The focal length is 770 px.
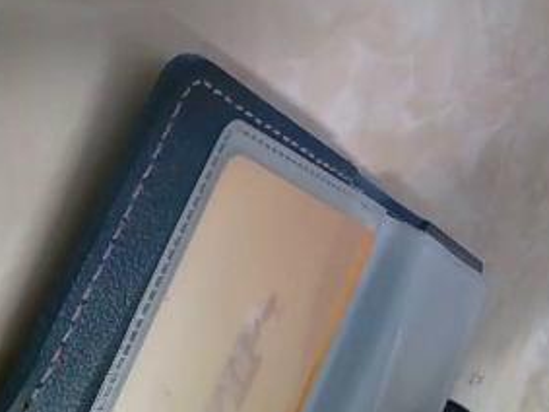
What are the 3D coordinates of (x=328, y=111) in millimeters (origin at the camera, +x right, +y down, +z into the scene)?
(10, -18, 146)

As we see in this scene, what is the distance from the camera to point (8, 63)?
0.088 m

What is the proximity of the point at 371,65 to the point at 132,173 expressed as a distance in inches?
2.71

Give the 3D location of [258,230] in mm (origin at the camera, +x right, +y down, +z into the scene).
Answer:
(-3, 4, 124)

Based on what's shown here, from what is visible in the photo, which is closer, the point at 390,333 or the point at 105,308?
the point at 105,308

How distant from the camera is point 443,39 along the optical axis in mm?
174

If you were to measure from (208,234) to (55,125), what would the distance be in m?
0.029

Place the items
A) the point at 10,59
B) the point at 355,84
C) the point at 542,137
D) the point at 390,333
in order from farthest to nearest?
the point at 542,137 → the point at 390,333 → the point at 355,84 → the point at 10,59

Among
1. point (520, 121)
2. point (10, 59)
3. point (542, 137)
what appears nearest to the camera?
point (10, 59)

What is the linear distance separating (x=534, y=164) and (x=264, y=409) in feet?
0.494

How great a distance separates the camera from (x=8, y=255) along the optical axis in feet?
0.320

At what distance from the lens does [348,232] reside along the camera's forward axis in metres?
0.148

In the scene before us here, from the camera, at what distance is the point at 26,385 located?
3.93 inches

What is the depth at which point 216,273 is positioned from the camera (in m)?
0.119

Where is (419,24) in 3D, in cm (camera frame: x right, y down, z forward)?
(3.1, -3.9, 16.3)

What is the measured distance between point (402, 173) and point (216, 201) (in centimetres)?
7.6

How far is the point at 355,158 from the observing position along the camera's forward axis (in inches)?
6.30

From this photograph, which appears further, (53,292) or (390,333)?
(390,333)

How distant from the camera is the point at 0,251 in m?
0.096

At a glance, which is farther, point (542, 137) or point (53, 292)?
point (542, 137)

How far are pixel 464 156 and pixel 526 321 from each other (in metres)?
0.128

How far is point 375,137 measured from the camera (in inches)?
6.43
